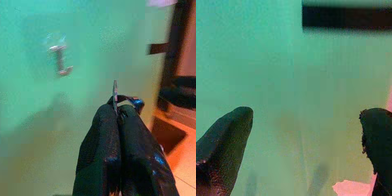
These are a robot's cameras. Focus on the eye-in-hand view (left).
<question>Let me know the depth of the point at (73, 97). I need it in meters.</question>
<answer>The camera is 0.189 m from the point at (73, 97).</answer>
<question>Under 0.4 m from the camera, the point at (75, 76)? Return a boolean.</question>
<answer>true</answer>
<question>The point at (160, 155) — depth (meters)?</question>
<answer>The camera is 0.062 m from the point at (160, 155).</answer>
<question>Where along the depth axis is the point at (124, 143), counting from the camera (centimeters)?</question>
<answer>About 6.6 cm from the camera.</answer>
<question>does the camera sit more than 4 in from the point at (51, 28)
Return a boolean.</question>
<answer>true</answer>
